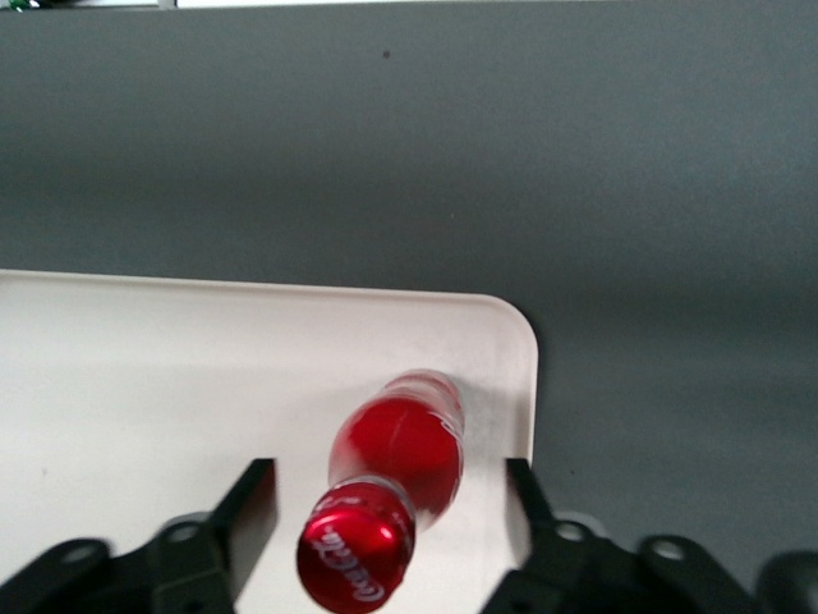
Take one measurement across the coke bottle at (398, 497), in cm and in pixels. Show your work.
Physical span: about 4.2 cm
Endpoints: (329, 463), (437, 517)
Span in pixels = sqrt((437 - 329)^2 + (517 - 463)^2) = 121 px
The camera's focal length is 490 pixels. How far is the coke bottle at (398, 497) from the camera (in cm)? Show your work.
Distance = focal length * physical span / span in pixels = 490 * 4.2 / 121 = 17.0 cm
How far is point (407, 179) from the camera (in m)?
0.307
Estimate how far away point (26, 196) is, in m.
0.320
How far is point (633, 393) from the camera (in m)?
0.295
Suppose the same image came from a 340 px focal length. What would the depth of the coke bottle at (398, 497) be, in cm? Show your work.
Distance = focal length * physical span / span in pixels = 340 * 4.2 / 121 = 11.8 cm
